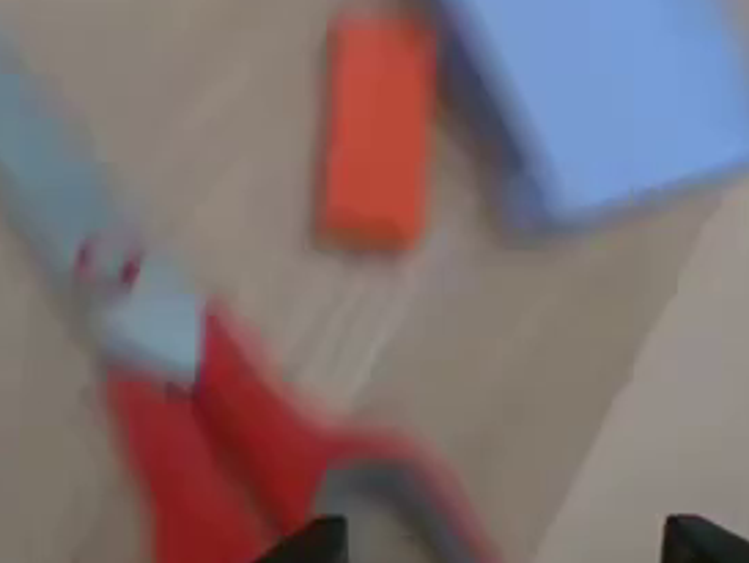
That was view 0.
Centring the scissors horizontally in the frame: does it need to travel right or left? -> Right.
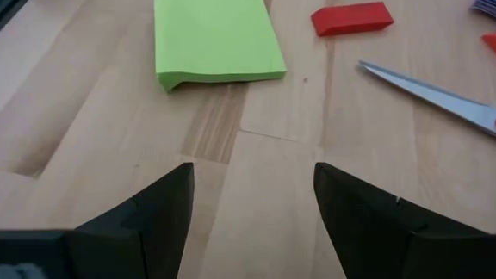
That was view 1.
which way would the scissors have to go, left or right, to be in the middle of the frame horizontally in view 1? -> Left.
